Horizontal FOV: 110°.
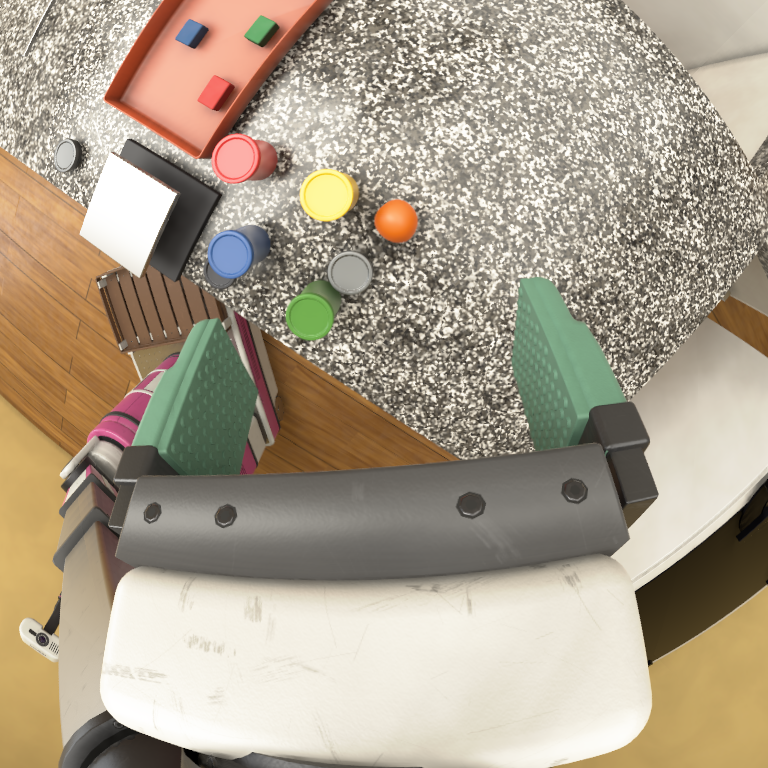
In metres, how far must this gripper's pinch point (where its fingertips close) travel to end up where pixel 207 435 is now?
0.06

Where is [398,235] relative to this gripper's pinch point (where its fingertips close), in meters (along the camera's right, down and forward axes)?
(0.022, -0.175, 0.356)

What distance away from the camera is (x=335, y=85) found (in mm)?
430

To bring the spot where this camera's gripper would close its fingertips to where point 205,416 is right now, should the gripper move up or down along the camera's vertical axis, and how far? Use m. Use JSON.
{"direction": "down", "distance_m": 0.024}

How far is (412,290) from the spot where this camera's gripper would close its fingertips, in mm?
457

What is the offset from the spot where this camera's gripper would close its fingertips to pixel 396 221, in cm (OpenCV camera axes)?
(2.0, -18.8, 33.9)

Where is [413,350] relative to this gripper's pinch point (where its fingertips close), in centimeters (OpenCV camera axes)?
(5.0, -3.7, 48.5)

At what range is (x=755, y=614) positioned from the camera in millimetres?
1053

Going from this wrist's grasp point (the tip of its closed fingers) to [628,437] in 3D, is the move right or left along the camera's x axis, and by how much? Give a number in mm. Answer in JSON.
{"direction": "right", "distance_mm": 53}

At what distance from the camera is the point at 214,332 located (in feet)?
0.39

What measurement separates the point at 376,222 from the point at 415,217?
51 millimetres

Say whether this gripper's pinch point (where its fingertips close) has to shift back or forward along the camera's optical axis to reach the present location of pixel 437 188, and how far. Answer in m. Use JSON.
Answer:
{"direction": "forward", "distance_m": 0.366}

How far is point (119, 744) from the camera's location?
0.06 metres

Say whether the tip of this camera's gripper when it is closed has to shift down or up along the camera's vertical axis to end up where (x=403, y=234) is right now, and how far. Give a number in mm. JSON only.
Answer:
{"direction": "up", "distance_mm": 176}

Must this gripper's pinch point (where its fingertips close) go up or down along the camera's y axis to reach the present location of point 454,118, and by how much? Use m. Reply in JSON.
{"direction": "up", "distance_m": 0.340}

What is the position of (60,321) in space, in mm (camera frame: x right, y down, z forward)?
(-1726, -333, 1624)

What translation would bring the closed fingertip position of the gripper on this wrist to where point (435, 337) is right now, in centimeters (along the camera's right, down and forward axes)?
(8.2, -5.6, 47.2)

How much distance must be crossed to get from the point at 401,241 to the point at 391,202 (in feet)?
0.18

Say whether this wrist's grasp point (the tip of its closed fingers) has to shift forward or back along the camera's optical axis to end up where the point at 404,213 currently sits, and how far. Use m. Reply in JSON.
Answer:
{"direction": "forward", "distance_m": 0.340}

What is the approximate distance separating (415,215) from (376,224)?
0.05m
